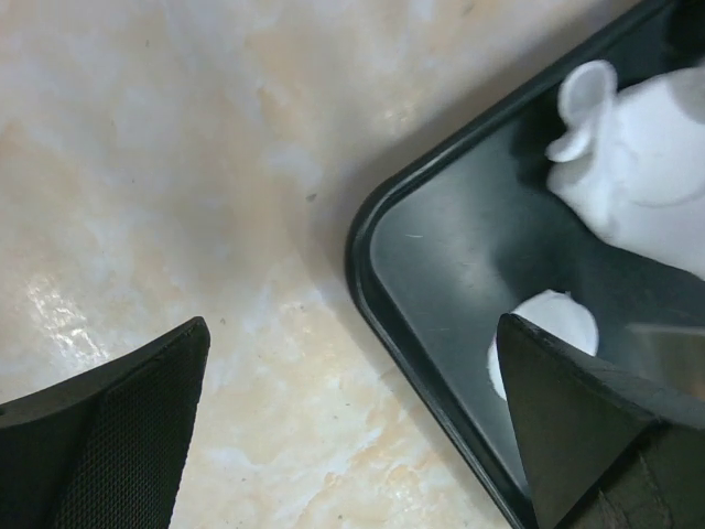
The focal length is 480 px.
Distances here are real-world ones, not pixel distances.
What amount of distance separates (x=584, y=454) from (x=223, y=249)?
0.15 m

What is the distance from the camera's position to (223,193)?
18.8 centimetres

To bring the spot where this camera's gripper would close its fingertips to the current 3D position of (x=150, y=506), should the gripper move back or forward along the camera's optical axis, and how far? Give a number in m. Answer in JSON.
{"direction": "back", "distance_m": 0.046}

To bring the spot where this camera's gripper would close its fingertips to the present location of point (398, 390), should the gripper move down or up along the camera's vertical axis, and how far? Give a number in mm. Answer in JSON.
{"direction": "down", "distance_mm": 43}

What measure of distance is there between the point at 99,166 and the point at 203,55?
0.183 ft

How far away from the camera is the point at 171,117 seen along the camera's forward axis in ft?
0.58

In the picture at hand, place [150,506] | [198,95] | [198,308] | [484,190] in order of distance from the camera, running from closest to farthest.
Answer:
[150,506]
[198,95]
[198,308]
[484,190]

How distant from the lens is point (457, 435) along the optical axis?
222mm

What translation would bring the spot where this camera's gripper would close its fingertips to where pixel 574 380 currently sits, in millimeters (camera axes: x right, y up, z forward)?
(45, -5, -51)

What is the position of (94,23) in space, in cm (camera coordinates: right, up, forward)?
(-8.9, 8.3, 16.2)

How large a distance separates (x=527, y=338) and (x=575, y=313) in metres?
0.14

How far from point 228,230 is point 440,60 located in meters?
0.11

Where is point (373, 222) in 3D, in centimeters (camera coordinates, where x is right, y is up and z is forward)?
(0.9, 1.7, 19.6)

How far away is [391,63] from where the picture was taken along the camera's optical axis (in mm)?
192

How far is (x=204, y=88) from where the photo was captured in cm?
17.6

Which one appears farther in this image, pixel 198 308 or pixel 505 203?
pixel 505 203

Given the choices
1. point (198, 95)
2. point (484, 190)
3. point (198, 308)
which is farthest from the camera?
point (484, 190)

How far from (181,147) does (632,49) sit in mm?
206

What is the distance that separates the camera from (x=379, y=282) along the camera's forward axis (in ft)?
0.70

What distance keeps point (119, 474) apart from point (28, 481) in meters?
0.03

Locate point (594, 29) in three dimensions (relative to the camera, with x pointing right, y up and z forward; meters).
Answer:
(0.109, 0.106, 0.212)

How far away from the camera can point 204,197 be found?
0.19 m

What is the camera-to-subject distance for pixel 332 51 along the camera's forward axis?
185 millimetres

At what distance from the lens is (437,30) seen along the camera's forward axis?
0.19 m

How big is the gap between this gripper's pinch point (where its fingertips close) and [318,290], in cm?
6.3

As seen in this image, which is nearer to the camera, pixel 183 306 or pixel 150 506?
pixel 150 506

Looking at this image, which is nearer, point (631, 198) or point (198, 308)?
point (198, 308)
